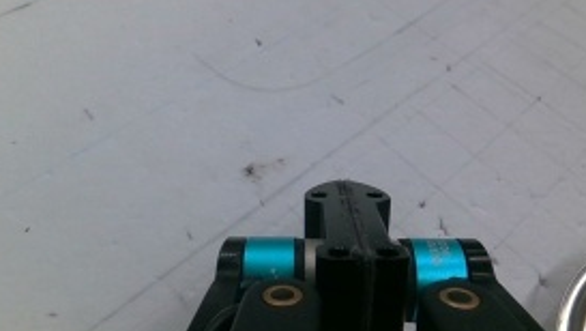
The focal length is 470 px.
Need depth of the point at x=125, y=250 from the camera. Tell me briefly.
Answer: The point at x=125, y=250 sits about 12.5 cm away.
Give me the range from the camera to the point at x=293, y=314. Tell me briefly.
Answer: Maybe 6.2 cm.
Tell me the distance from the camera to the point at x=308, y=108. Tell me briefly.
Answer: Roughly 15.9 cm from the viewpoint.
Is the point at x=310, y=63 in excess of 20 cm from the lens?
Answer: Nope.
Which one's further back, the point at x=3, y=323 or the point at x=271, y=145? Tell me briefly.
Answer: It's the point at x=271, y=145.
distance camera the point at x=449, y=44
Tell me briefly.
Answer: I'd say 18.3 cm.
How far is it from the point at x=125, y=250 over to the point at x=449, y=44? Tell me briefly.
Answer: Looks like 13.9 cm.
